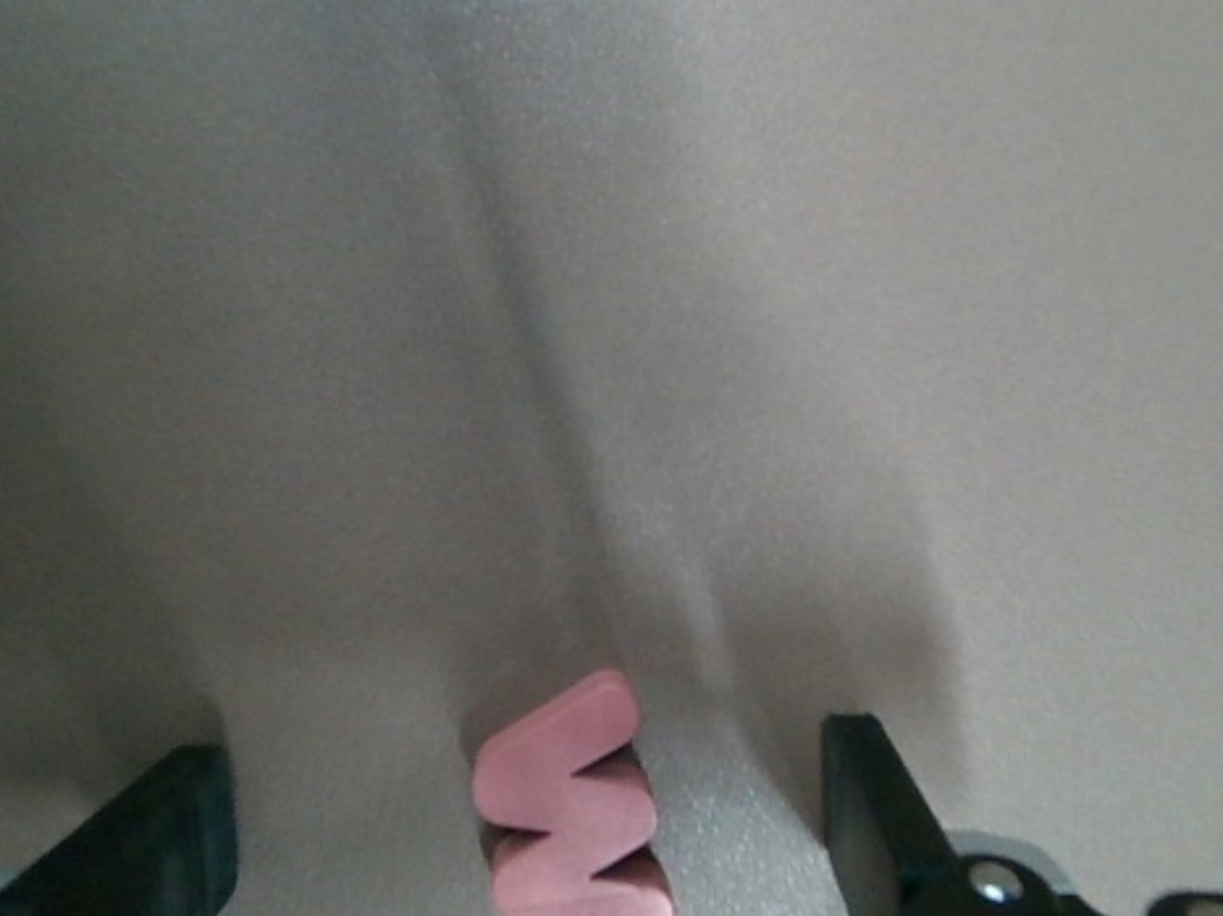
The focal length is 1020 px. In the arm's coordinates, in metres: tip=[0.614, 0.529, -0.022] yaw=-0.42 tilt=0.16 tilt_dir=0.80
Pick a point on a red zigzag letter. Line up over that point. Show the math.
Red zigzag letter: at (578, 880)
Spot straight below the gripper: (526, 730)
Gap right in the picture ≈ 0.007 m
Gap up in the picture ≈ -0.010 m
Picture right, in the arm's axes = (cos(yaw), sin(yaw)) = (cos(-0.42), sin(-0.42)) = (0.913, -0.408)
Picture up, in the arm's axes = (-sin(yaw), cos(yaw)) = (0.408, 0.913)
Move = gap right × picture right + gap up × picture up = 0.007 × (0.913, -0.408) + (-0.010) × (0.408, 0.913) = (0.002, -0.012) m
Target = tip + move = (0.614, 0.529) + (0.002, -0.012) = (0.616, 0.517) m
Length of the move = √(0.002² + (-0.012)²) = 0.012 m
Lined up already (within 0.02 m)? 0.012 < 0.02, so yes
